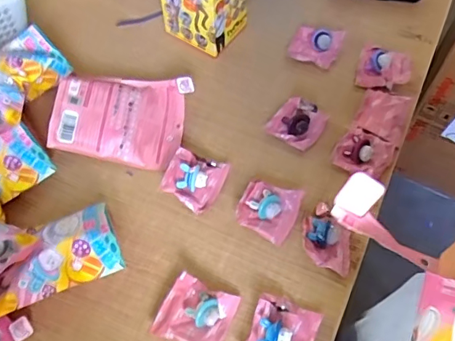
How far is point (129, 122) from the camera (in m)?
0.614
